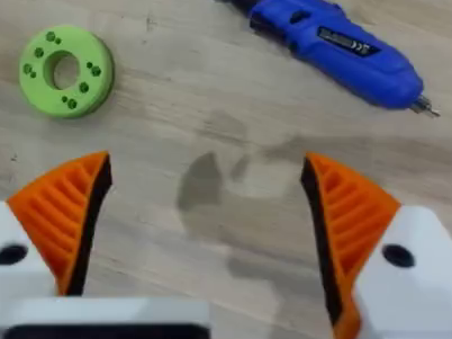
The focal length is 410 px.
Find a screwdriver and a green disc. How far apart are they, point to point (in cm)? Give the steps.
Screwdriver: at (313, 28), depth ≈ 33.0 cm
Green disc: at (64, 70), depth ≈ 40.2 cm
Gap across the image ≈ 22.3 cm
Depth gap = 40.2 - 33.0 = 7.2 cm
Total distance = sqrt(gap across the image^2 + depth gap^2) = sqrt(22.3^2 + 7.2^2) = 23.4 cm
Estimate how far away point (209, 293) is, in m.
0.38
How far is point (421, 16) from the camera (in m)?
0.36
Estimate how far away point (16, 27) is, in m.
0.42
